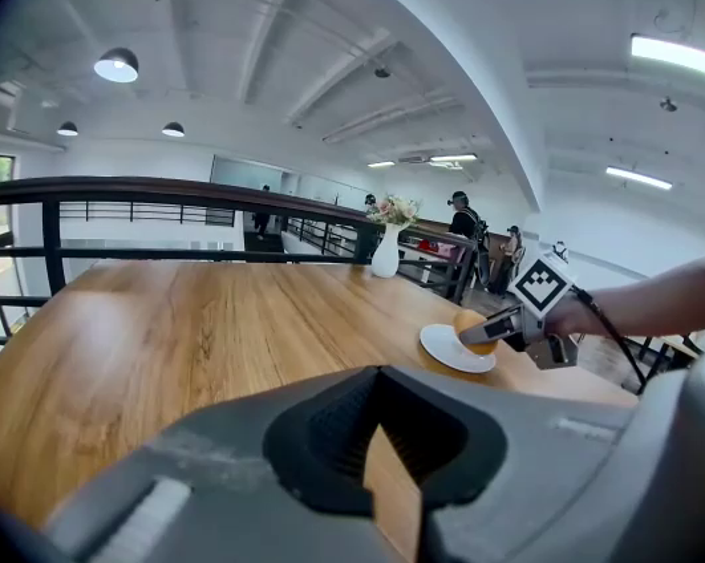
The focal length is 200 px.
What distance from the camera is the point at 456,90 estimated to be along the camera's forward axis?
3.250 feet

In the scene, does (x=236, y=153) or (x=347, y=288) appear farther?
(x=236, y=153)

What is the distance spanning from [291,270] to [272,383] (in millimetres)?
427

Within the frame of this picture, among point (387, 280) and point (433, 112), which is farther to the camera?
point (433, 112)

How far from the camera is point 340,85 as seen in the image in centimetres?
250.7

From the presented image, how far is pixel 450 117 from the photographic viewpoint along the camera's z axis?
2524mm

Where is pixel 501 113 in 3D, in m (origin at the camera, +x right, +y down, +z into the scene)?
(1.325, -1.498, 1.154)

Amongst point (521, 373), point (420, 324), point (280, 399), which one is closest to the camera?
point (280, 399)

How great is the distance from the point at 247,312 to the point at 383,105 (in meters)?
4.172

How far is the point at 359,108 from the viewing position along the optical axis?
10.158 ft

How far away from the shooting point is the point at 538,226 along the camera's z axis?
10.448 ft

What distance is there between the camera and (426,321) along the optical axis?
1.432 feet

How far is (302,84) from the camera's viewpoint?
2.711 meters

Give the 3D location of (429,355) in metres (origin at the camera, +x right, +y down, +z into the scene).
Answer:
(0.130, 0.129, 0.322)

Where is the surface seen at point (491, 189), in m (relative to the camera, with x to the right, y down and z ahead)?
(3.333, -2.176, 3.839)

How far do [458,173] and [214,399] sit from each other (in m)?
5.527

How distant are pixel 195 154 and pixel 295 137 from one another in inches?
97.98

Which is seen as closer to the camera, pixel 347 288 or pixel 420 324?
pixel 420 324

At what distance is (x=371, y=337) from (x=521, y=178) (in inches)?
126.57

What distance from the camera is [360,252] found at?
2.997 ft

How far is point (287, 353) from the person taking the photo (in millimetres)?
275

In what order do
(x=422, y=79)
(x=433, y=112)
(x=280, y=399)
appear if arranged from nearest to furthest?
(x=280, y=399), (x=422, y=79), (x=433, y=112)

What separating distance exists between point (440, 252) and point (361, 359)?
6.392 feet
